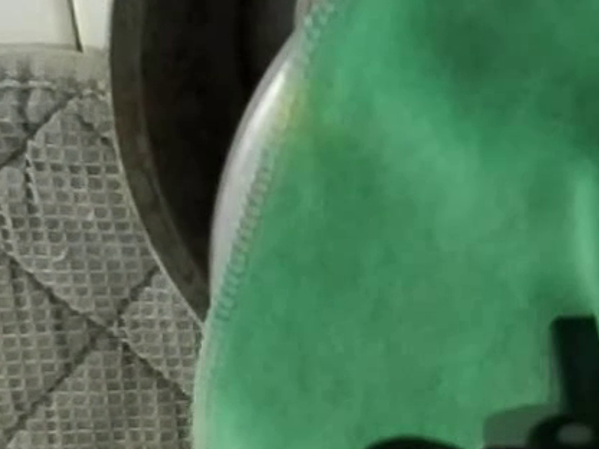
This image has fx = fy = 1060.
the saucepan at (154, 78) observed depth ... 8.6 in.
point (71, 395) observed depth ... 11.6 in.
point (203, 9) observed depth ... 9.1 in.
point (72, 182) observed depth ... 10.7 in.
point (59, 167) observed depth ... 10.7 in.
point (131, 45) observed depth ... 8.3 in.
